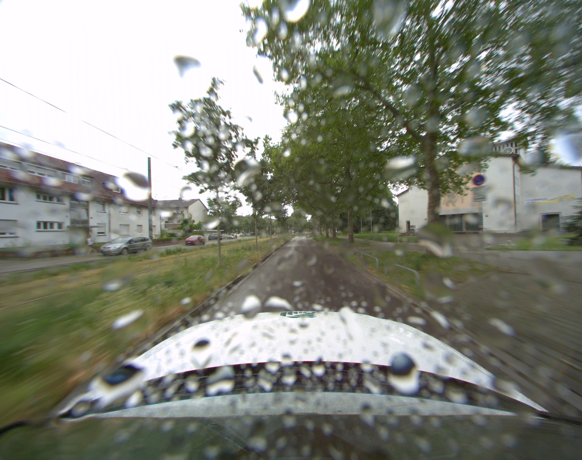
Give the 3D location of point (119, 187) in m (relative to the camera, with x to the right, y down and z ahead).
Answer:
(-25.06, -5.75, 31.01)

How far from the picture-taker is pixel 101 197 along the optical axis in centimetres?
2637

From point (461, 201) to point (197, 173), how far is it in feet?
151

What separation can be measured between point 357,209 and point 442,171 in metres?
20.2

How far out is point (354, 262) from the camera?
9.98 m

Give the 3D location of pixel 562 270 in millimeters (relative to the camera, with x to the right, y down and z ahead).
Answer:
(8391, 1304, 6825)

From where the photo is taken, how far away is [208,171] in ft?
23.3

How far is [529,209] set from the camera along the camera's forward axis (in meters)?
37.6

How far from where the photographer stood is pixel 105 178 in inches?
1245

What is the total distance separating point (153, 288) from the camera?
11.7 feet

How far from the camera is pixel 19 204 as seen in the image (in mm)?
19192

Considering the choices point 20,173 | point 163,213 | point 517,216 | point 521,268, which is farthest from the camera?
point 163,213

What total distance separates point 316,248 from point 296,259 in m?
7.18

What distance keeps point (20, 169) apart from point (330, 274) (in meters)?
30.3

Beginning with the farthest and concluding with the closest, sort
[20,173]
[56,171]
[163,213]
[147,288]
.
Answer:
[163,213] → [56,171] → [20,173] → [147,288]

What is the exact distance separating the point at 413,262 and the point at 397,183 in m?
18.9

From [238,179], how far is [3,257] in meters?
21.1

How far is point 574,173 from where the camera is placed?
33.7 m

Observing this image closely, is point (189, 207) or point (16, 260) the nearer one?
point (16, 260)

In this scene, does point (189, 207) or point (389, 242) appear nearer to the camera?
point (389, 242)

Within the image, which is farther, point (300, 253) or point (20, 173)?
point (20, 173)

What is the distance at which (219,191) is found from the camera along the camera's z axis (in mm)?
8476

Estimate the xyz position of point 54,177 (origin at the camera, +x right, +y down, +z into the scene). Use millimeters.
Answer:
(-25276, -5269, 22883)
